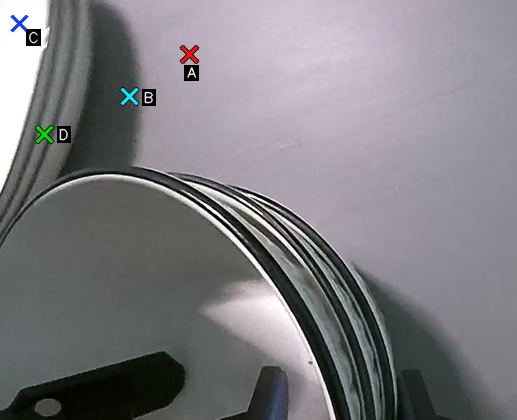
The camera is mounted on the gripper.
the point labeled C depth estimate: 9.2 inches
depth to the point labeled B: 8.1 inches
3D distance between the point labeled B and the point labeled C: 4.4 inches
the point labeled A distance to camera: 7.6 inches
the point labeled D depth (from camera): 7.0 inches
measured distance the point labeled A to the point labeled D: 2.8 inches
